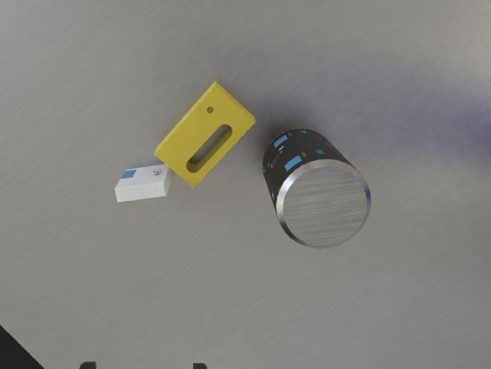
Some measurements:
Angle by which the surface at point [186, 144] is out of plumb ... 90°
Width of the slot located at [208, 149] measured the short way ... 0.5 in
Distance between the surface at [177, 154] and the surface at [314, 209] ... 5.4 in
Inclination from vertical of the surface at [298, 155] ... 0°
